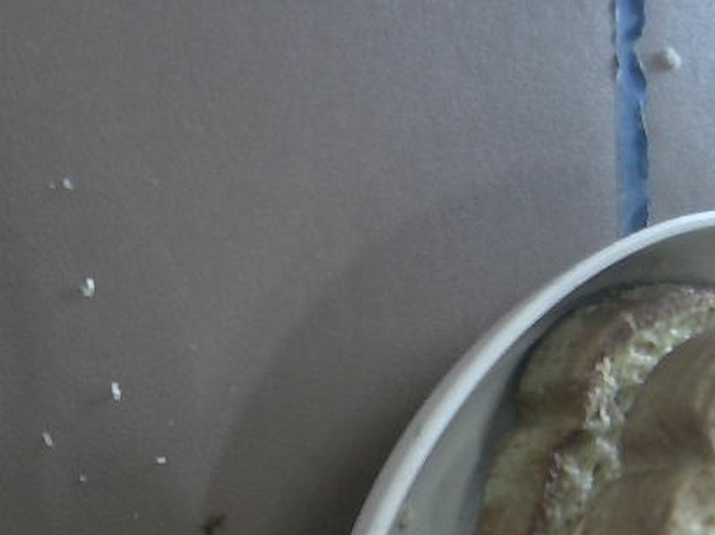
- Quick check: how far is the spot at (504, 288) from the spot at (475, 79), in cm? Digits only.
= 4.6
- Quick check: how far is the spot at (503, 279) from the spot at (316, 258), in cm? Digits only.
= 4.7
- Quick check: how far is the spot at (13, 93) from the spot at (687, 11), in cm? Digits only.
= 16.2
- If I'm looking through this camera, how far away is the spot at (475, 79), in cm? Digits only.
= 18.1
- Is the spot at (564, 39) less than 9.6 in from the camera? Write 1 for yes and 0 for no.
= 1
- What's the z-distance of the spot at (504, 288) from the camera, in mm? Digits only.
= 186
